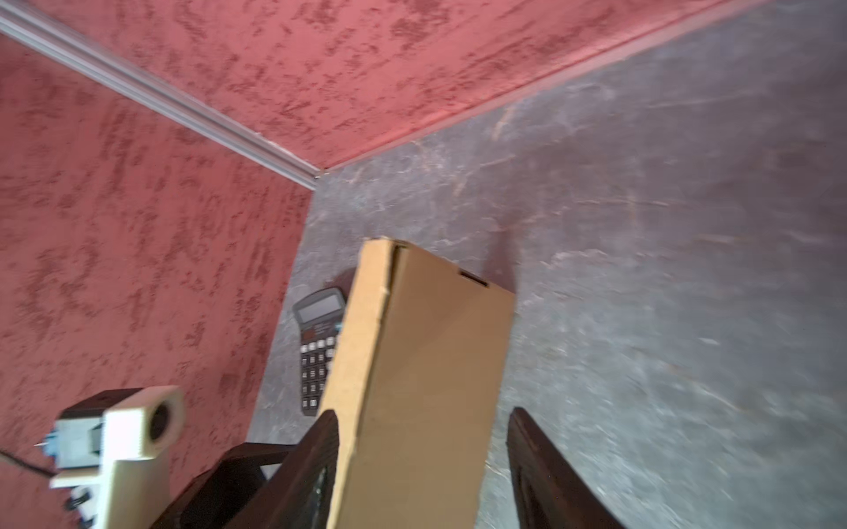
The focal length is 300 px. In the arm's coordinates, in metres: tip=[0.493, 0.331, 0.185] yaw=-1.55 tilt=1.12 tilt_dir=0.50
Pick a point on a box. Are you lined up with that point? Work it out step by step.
Box: pixel (426, 366)
Going straight down, the gripper lands at: (582, 417)
Gap right in the image: about -0.051 m
Gap up in the image: about 0.027 m
Image right, in the arm's axes = (cos(yaw), sin(yaw)) = (cos(-1.55), sin(-1.55)) = (0.021, -1.000)
Image up, in the arm's axes = (-sin(yaw), cos(yaw)) = (1.000, 0.021)
Move = gap right * image right + gap up * image up = -0.051 * (0.021, -1.000) + 0.027 * (1.000, 0.021) = (0.026, 0.052) m
Target = tip + move = (0.493, 0.331) + (0.026, 0.052) = (0.519, 0.383) m
Distance to move = sqrt(0.026^2 + 0.052^2) = 0.058 m
Lined up (within 0.02 m)? 0.058 >= 0.02, so no
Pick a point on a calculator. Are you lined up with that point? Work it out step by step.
Calculator: pixel (320, 349)
Going straight down, the gripper lands at: (582, 417)
Gap right in the image: about -0.299 m
Gap up in the image: about 0.076 m
Image right, in the arm's axes = (cos(yaw), sin(yaw)) = (cos(-1.55), sin(-1.55)) = (0.021, -1.000)
Image up, in the arm's axes = (-sin(yaw), cos(yaw)) = (1.000, 0.021)
Move = gap right * image right + gap up * image up = -0.299 * (0.021, -1.000) + 0.076 * (1.000, 0.021) = (0.070, 0.301) m
Target = tip + move = (0.493, 0.331) + (0.070, 0.301) = (0.563, 0.632) m
Distance to move = sqrt(0.070^2 + 0.301^2) = 0.309 m
Lined up (within 0.02 m)? 0.309 >= 0.02, so no
